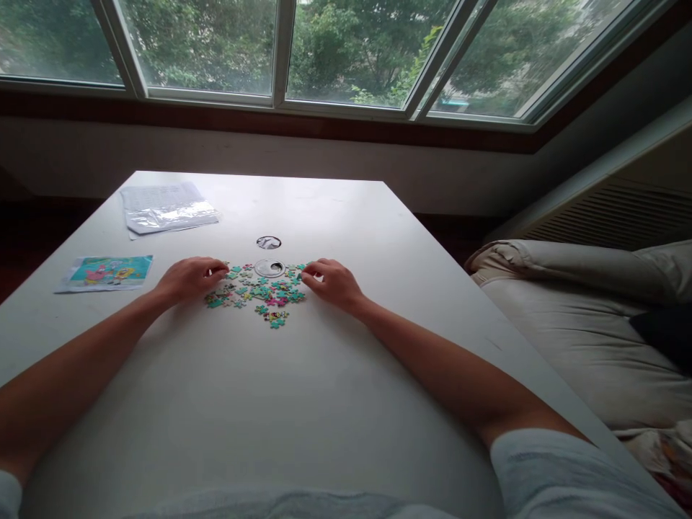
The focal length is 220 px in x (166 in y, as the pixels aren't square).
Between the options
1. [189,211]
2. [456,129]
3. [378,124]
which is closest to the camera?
[189,211]

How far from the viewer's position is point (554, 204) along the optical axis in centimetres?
189.1

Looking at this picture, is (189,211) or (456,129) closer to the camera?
(189,211)

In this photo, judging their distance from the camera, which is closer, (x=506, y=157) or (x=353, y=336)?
(x=353, y=336)

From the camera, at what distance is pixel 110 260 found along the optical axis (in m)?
0.354

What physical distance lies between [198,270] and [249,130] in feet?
4.382

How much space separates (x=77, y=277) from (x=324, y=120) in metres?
1.447

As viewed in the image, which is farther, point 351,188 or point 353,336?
point 351,188

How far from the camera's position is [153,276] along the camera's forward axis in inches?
14.17

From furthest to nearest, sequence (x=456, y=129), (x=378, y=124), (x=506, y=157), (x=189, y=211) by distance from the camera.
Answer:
(x=506, y=157) > (x=456, y=129) > (x=378, y=124) > (x=189, y=211)

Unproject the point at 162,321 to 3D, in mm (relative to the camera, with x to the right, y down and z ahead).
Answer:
(-298, 141, 306)

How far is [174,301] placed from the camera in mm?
288

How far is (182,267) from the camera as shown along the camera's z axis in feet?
1.022

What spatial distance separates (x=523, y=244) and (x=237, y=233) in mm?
1379

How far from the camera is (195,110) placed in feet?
3.225

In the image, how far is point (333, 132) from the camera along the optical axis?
1313mm

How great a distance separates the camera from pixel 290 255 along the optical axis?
1.657 feet

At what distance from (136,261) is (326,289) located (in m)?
0.406

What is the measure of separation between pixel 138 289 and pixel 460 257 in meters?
2.197

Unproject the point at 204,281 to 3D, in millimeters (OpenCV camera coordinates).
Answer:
(-238, 52, 337)

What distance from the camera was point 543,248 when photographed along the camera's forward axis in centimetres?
135.9

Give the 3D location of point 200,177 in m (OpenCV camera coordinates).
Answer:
(-0.496, -0.383, 0.676)

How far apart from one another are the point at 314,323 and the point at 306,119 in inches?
55.63
